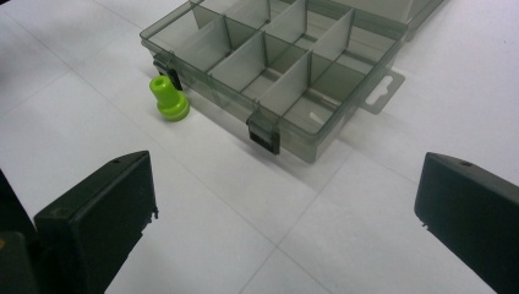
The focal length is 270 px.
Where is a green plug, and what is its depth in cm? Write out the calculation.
Pixel: (171, 101)
Endpoints: (153, 79), (182, 118)
Span in the image = sqrt((182 - 153)^2 + (118 - 79)^2) = 49 px
Real span ≈ 4.0 cm
Distance = focal length * real span / span in the image = 270 * 4.0 / 49 = 22.0 cm
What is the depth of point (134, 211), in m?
0.076
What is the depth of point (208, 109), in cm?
24.2
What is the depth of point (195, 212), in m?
0.193
